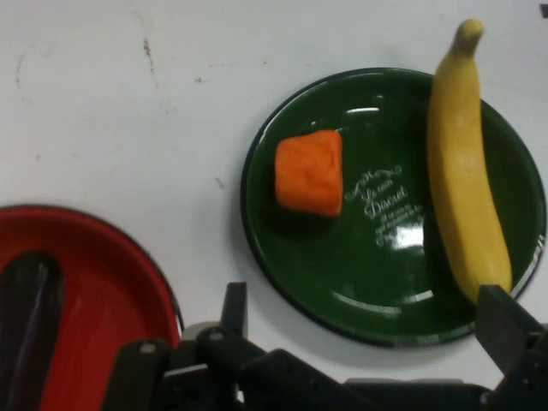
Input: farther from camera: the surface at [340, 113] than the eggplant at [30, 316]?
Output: yes
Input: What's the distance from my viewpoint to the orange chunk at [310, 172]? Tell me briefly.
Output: The orange chunk at [310, 172] sits 36.7 centimetres from the camera.
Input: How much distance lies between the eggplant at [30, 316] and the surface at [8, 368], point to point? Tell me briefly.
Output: From the eggplant at [30, 316] to the surface at [8, 368] it is 3.5 centimetres.
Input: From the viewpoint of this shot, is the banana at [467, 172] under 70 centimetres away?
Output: yes
